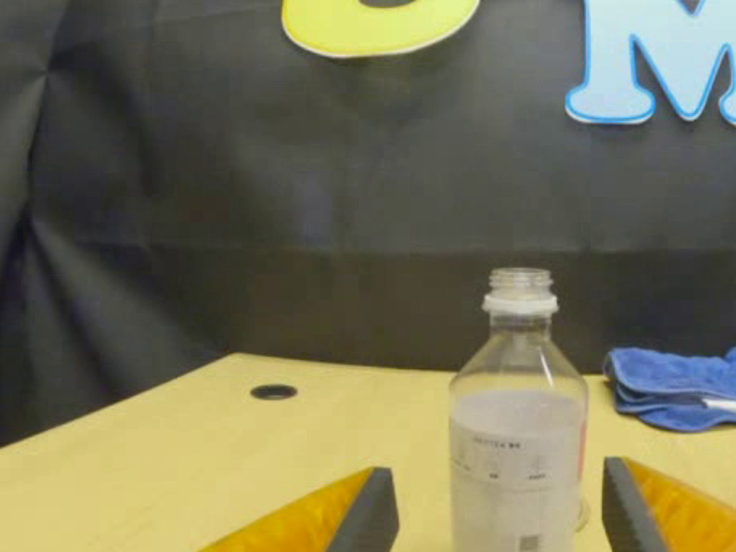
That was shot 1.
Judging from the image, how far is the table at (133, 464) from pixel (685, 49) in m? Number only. 0.841
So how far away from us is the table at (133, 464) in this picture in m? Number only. 0.417
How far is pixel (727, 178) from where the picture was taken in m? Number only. 0.538
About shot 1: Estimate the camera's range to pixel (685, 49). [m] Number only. 0.527
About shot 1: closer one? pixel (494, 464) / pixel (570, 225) pixel (494, 464)
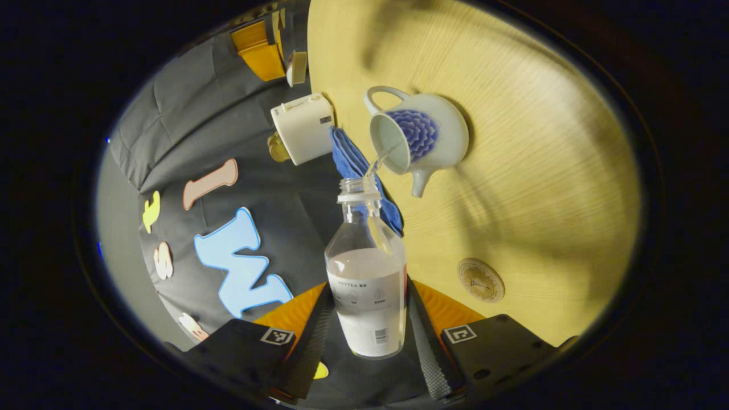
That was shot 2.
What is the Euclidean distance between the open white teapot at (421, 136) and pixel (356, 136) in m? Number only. 0.310
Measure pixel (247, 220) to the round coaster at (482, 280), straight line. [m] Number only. 0.604
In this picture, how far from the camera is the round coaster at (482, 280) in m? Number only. 0.211
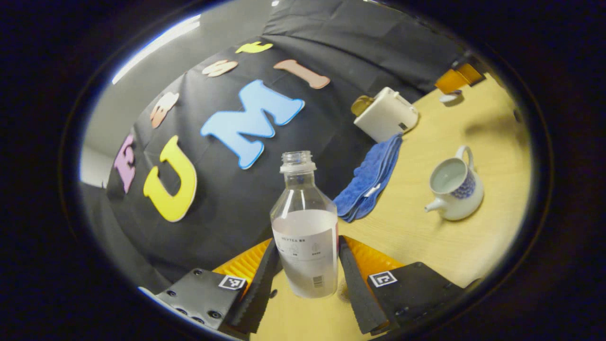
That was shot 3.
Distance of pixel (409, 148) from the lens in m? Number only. 0.385
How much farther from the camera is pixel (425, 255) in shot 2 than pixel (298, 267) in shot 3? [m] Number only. 0.263
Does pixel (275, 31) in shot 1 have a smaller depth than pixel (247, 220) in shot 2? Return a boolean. False
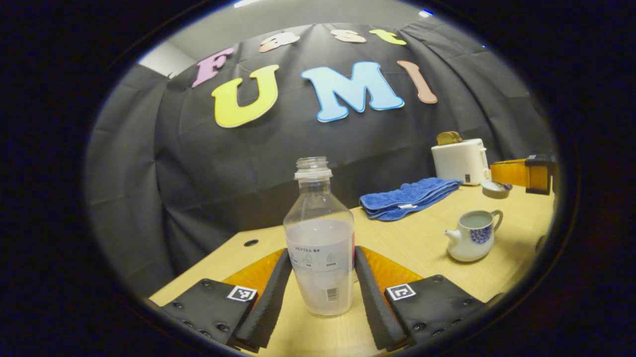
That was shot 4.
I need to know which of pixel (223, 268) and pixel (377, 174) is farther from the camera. pixel (377, 174)
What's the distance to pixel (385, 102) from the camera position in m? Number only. 0.520
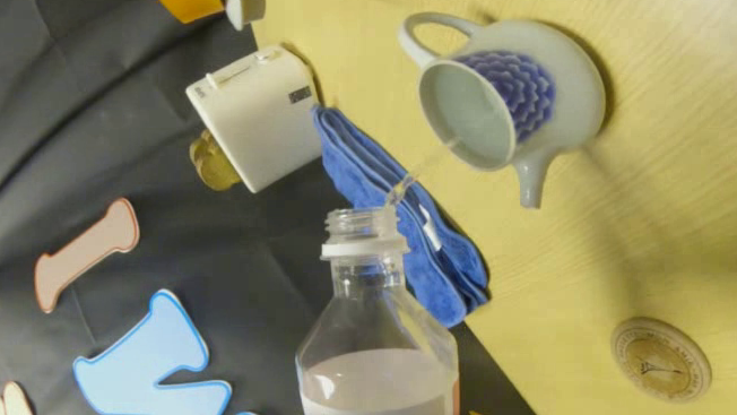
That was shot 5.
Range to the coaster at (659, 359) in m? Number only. 0.189
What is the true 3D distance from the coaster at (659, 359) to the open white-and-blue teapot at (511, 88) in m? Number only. 0.255
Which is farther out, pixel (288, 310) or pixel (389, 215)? pixel (288, 310)
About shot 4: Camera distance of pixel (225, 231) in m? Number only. 0.583
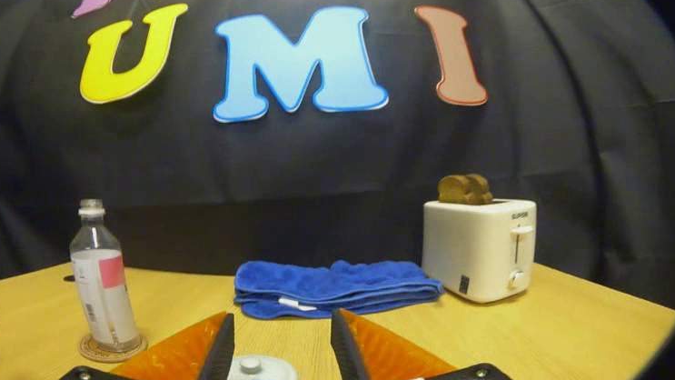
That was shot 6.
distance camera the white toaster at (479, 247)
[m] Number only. 0.384
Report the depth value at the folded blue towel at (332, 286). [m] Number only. 0.457
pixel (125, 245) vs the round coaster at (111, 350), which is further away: pixel (125, 245)
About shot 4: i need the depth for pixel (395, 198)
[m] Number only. 0.480
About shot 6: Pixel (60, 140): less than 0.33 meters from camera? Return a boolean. False
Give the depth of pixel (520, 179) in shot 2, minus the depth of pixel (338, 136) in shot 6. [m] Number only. -0.495
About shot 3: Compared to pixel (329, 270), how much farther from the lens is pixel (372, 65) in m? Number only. 0.370
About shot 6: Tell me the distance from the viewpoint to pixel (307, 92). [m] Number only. 0.599
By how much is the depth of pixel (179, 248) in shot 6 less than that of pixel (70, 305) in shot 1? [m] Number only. 0.219
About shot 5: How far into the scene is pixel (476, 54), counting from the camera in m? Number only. 0.136
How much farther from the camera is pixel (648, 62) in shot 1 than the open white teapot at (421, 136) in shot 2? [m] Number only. 0.432
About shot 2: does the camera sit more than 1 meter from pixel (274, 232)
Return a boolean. False
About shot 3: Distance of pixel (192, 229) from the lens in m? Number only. 0.444
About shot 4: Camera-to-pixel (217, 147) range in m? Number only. 0.549
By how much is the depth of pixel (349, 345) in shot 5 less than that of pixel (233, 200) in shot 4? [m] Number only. 0.464
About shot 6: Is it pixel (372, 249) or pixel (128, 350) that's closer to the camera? pixel (128, 350)
